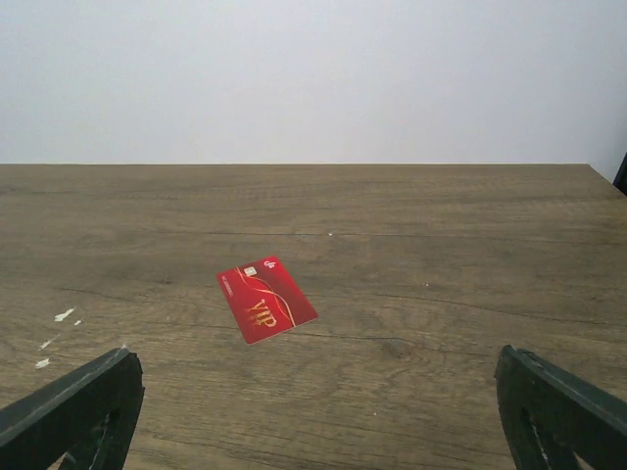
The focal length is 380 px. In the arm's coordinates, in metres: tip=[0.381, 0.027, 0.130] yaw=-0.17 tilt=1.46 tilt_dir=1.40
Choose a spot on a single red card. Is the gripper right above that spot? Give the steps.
Single red card: at (266, 299)
Spot straight below the gripper: below the picture
Offset right in the picture: about -0.042 m
Offset up in the picture: about 0.160 m
Picture right, in the arm's axes = (cos(yaw), sin(yaw)) = (cos(-0.17), sin(-0.17)) = (0.986, -0.169)
Picture up, in the arm's axes = (-sin(yaw), cos(yaw)) = (0.169, 0.986)
Move = offset right * picture right + offset up * picture up = -0.042 * (0.986, -0.169) + 0.160 * (0.169, 0.986) = (-0.014, 0.165) m
New position = tip + move = (0.381, 0.027) + (-0.014, 0.165) = (0.367, 0.192) m
Length of the move = sqrt((-0.014)^2 + 0.165^2) = 0.166 m
Lined up (within 0.02 m)? 0.166 >= 0.02, so no
